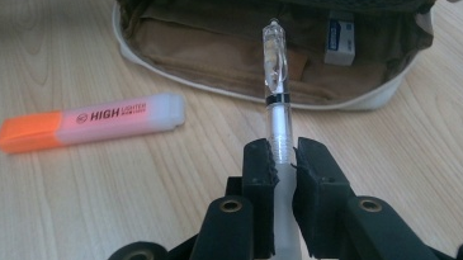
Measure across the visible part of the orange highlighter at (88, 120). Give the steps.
Actual span ≈ 2.1 cm
Edges: (87, 109), (92, 141)
Apparent span = √((92 − 87)² + (141 − 109)²) = 32 px
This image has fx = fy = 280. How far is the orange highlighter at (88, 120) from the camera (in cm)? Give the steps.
Distance from the camera = focal length × actual span ÷ apparent span = 280 × 2.1 ÷ 32 = 18.4 cm
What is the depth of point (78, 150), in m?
0.18
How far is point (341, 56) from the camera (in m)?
0.18
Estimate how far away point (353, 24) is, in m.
0.19
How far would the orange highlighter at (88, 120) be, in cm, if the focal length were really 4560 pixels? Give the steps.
Distance from the camera = focal length × actual span ÷ apparent span = 4560 × 2.1 ÷ 32 = 299.2 cm
